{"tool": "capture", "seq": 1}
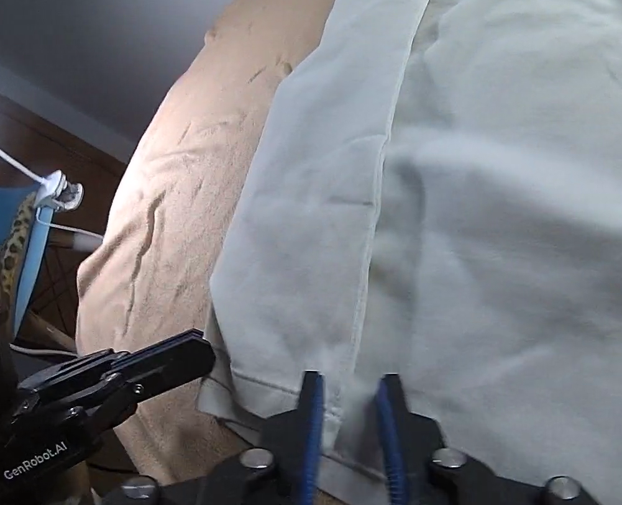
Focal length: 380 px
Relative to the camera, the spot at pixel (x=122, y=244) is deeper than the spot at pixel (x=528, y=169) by 23 cm.
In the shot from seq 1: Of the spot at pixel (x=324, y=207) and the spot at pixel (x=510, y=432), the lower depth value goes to the spot at pixel (x=510, y=432).
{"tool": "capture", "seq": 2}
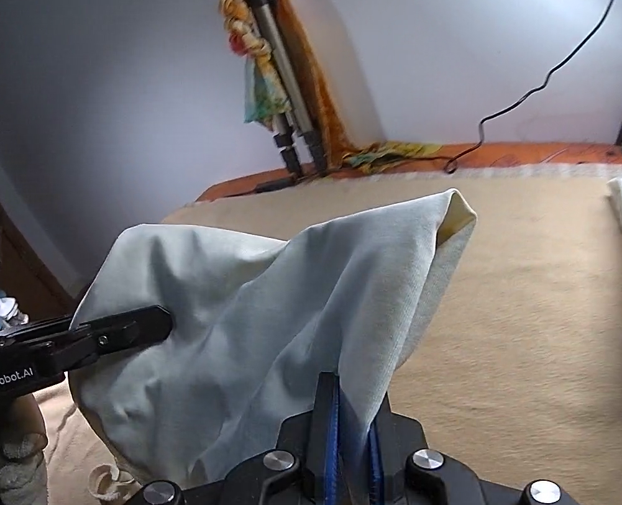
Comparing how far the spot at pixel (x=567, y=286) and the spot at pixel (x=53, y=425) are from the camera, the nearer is the spot at pixel (x=567, y=286).
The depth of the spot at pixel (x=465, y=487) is 6 cm.
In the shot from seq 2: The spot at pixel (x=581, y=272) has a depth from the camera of 28 cm.
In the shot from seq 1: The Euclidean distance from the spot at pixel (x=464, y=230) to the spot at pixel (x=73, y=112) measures 171 cm.
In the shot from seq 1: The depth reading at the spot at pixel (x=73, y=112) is 133 cm.
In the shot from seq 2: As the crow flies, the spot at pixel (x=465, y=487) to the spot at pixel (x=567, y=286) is 29 cm.
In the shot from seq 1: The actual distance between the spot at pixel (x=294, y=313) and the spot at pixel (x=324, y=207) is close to 4 cm.
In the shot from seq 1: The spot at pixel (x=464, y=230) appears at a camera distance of 12 cm.
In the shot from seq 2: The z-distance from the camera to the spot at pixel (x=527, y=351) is 25 cm.
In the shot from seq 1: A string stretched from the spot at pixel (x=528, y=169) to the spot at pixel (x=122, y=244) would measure 33 cm.
